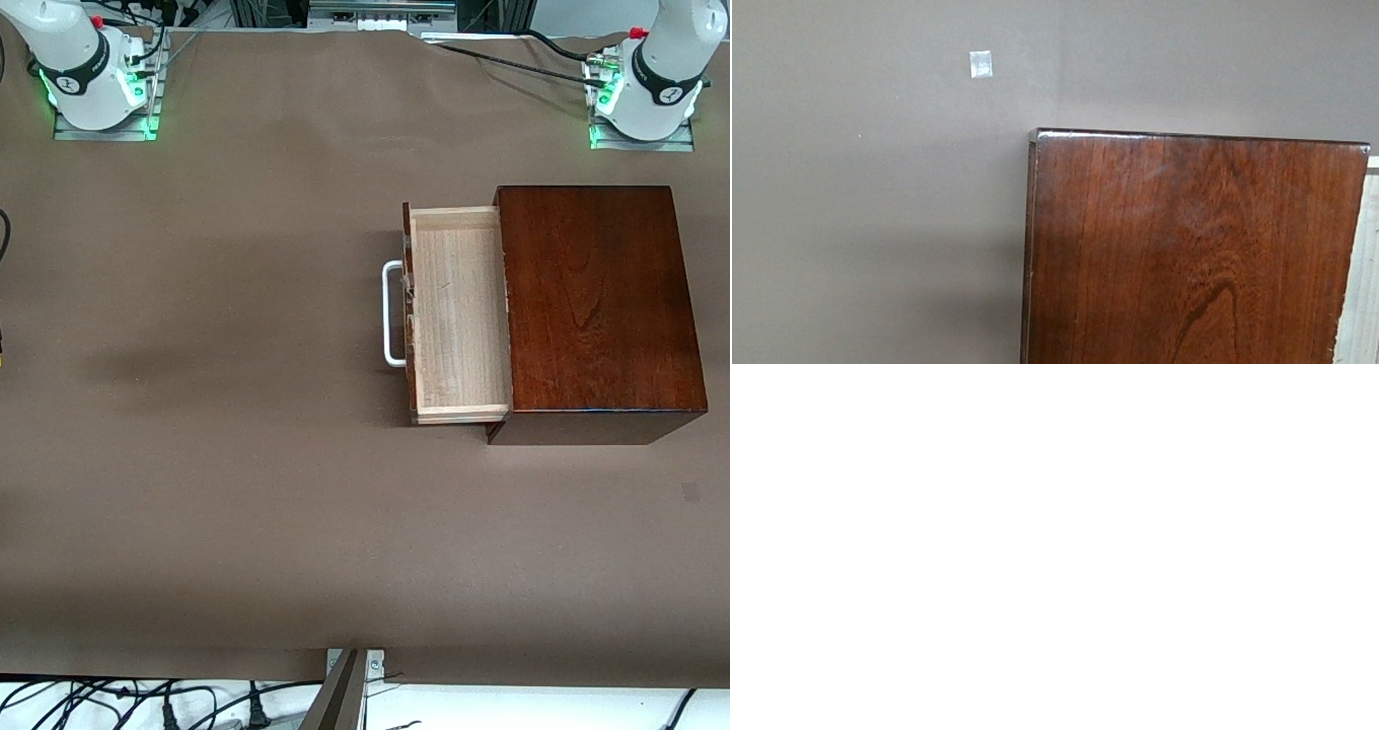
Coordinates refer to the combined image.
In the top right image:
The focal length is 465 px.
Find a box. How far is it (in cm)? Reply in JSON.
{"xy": [1190, 314], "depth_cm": 37.1}
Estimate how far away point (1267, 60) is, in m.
0.541
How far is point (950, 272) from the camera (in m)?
0.578
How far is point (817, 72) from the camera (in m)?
0.534
